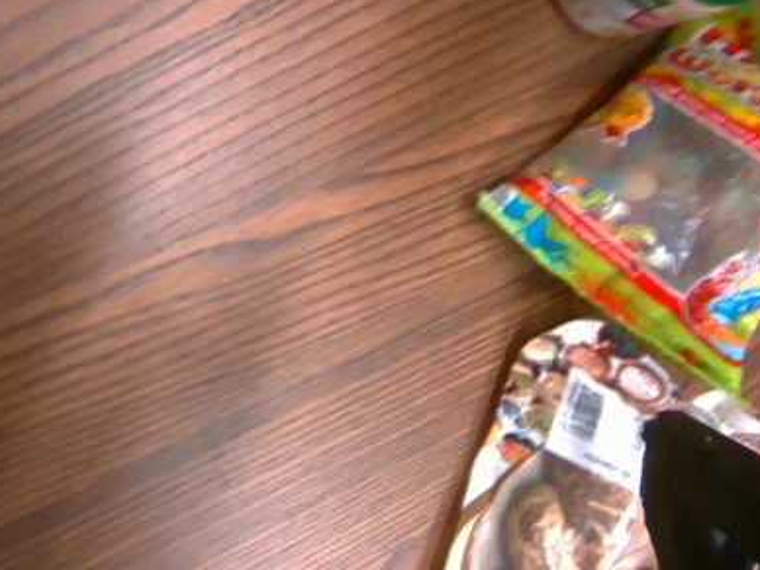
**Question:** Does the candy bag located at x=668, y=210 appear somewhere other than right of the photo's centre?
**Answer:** No

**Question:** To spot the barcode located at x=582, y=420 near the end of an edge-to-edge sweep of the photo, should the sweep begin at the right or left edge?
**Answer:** Left

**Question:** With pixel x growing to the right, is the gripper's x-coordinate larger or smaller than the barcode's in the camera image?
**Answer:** Smaller

